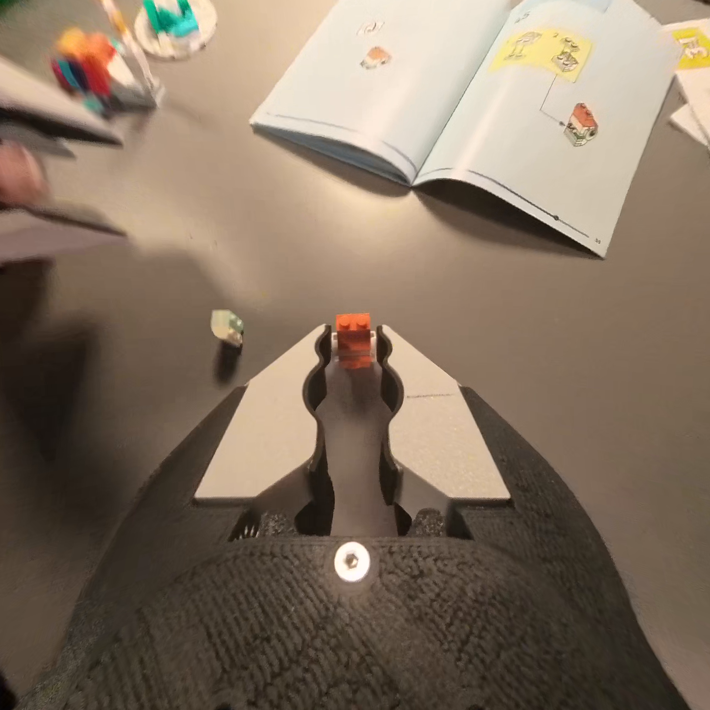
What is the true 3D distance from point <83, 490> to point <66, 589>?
roughly 4.5 centimeters
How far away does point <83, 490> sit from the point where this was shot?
Point <83, 490> sits about 15.7 centimeters away.
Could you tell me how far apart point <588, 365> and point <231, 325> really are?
roughly 19.1 centimeters
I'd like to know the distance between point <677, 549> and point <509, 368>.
Around 10.5 centimeters, point to point.
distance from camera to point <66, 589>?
The camera is 14.6 centimeters from point <66, 589>.
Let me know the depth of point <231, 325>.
I'd estimate 16.0 centimeters.
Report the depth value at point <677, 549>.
It's roughly 13.4 centimeters from the lens.
